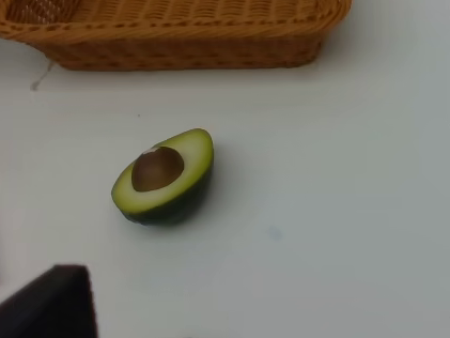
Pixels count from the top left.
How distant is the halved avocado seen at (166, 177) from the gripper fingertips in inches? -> I'd put it at 13.2 inches.
